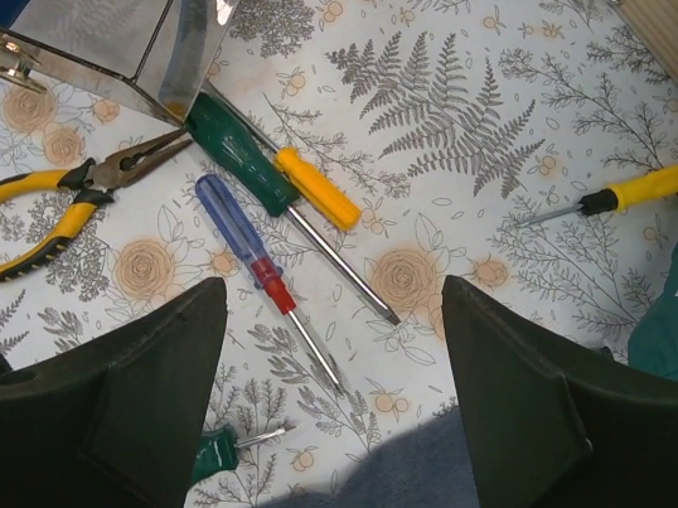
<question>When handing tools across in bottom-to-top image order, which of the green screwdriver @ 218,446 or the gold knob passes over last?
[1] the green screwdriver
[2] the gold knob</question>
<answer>[2]</answer>
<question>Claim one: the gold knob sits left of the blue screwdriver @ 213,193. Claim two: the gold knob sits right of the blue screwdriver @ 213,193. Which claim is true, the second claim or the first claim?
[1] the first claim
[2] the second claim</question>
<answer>[1]</answer>
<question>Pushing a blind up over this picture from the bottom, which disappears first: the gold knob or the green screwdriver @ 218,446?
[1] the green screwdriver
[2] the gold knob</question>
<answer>[1]</answer>
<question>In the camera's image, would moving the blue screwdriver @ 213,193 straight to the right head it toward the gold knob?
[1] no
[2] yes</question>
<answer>[1]</answer>
